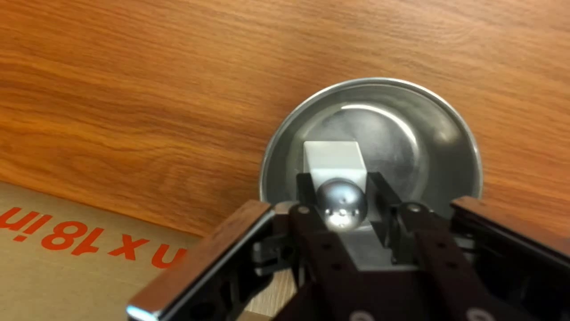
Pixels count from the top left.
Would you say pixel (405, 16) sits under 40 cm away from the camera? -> yep
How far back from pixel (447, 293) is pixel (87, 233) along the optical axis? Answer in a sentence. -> Pixel (87, 233) is farther from the camera than pixel (447, 293) by 16.4 cm.
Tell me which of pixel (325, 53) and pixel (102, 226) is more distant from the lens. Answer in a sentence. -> Checking pixel (325, 53) against pixel (102, 226), the farther from the camera turns out to be pixel (102, 226).
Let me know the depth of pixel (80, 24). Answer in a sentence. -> Seen from the camera, pixel (80, 24) lies at a depth of 21.4 cm.
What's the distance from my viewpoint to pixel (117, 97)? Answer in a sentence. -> From where the picture was taken, pixel (117, 97) is about 22.4 cm away.
